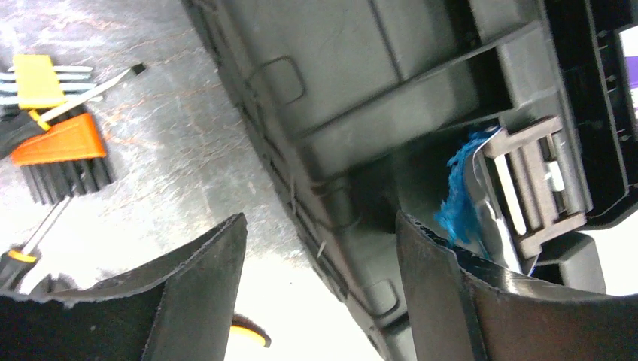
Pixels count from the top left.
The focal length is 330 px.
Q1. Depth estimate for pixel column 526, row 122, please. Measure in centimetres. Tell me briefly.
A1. From the lens, pixel column 526, row 122 is about 13.7 centimetres away.

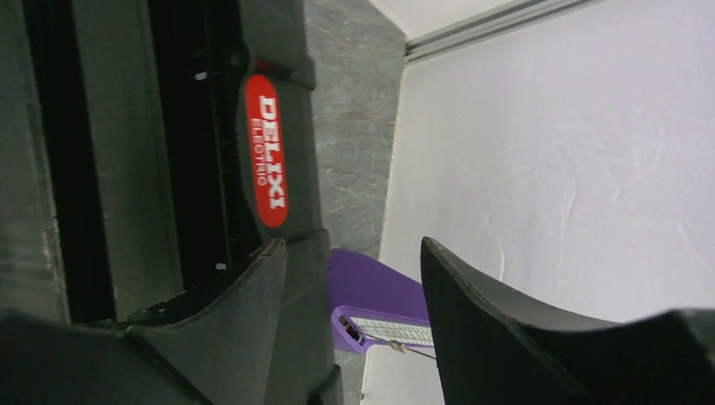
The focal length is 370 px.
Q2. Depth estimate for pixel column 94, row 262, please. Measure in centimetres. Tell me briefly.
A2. From the lens, pixel column 94, row 262 is about 14.6 centimetres away.

